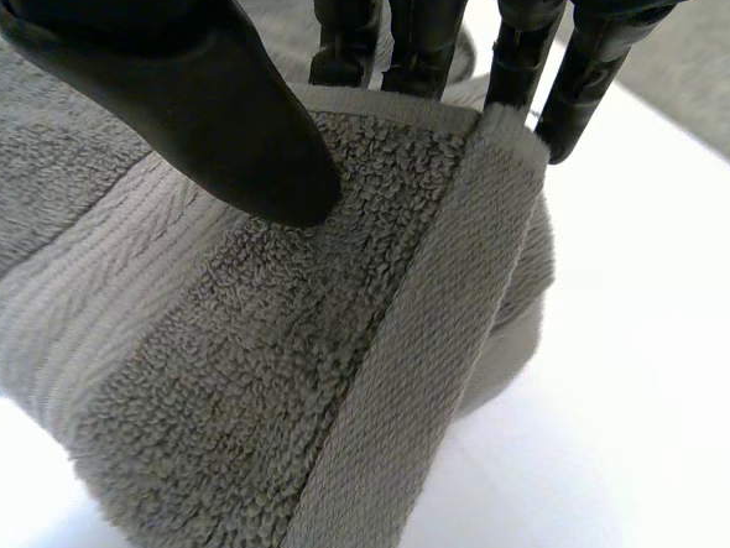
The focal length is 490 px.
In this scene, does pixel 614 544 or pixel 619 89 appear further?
pixel 619 89

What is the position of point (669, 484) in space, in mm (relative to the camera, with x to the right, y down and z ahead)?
(174, 120, 278)

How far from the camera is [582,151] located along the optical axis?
0.431 m

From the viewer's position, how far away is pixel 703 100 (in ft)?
1.739

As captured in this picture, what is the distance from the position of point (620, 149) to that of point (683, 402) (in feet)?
0.845

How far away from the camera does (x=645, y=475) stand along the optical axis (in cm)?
27.9

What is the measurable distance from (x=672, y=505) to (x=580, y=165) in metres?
0.265

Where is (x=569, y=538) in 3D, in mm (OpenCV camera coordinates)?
(110, 142, 262)

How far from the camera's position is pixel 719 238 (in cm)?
41.1

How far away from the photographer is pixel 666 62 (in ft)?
1.781

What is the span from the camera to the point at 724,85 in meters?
0.514

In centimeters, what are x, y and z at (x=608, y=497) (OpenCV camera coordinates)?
(13.4, 12.4, 27.1)

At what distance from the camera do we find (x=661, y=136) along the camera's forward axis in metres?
0.516

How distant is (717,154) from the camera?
53.3cm

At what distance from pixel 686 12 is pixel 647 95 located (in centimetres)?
8.8

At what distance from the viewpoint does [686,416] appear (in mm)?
300

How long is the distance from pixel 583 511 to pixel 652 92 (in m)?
0.499

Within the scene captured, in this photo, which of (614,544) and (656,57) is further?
(656,57)

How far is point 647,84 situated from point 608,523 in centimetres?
50.6

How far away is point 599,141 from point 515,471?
32.7 centimetres
